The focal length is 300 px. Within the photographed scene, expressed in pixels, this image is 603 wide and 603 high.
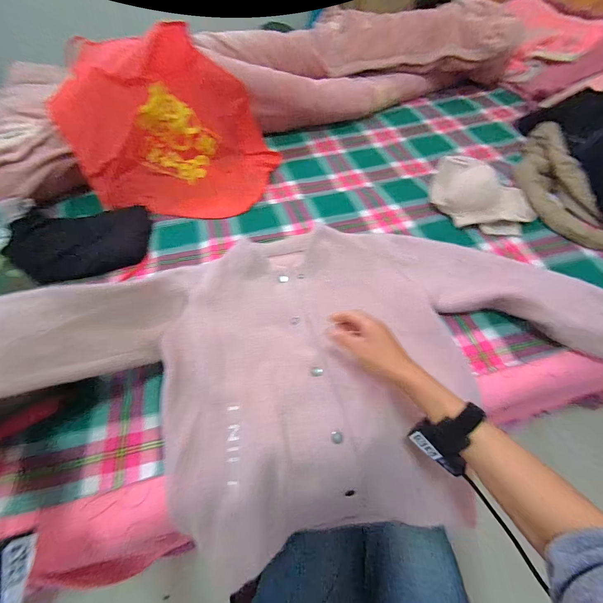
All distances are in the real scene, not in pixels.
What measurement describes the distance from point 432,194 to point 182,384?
27.10 inches

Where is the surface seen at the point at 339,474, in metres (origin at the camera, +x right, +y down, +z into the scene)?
(0.056, 0.258, 0.441)

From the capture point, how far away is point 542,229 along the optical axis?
2.170 ft

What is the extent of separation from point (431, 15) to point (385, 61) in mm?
167

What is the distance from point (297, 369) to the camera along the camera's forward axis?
0.48 metres

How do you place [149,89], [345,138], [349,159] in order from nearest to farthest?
1. [149,89]
2. [349,159]
3. [345,138]

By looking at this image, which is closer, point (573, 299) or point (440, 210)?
point (573, 299)

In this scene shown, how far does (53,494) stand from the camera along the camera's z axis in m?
0.42

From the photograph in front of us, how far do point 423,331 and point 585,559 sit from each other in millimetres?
328

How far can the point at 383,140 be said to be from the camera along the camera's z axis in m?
0.92

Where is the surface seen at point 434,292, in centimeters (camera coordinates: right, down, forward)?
(24.3, -1.6, 54.1)

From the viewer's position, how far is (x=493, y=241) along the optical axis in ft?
2.14

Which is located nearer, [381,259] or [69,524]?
[69,524]

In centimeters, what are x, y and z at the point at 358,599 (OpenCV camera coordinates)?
(8.6, 44.8, 44.6)

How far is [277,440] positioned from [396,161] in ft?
2.65

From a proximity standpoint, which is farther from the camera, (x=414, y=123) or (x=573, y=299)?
(x=414, y=123)

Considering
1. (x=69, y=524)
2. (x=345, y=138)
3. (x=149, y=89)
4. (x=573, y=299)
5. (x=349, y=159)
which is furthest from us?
(x=345, y=138)

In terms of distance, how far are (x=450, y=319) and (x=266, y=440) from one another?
0.38 metres

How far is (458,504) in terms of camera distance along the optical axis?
465 mm

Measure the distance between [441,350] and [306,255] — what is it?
12.09 inches

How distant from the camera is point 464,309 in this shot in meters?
0.53

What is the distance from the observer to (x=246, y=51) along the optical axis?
91.7 centimetres

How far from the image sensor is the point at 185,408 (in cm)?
44.0
